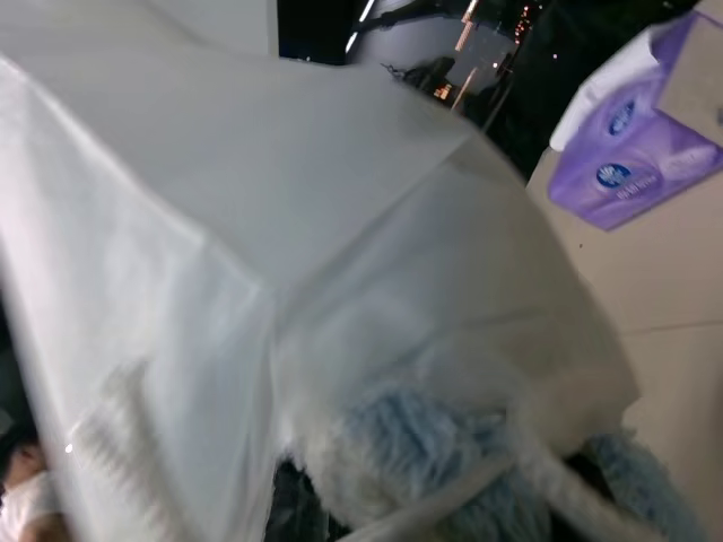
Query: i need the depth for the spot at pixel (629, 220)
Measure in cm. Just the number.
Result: 33.7
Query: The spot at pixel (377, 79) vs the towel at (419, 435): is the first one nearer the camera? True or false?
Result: False.
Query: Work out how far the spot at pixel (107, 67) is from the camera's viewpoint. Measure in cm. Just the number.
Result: 15.4
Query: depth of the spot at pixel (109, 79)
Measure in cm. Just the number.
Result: 14.5
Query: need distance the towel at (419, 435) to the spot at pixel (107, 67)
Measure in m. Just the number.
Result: 0.168
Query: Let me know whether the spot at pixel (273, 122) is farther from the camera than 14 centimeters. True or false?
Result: False.
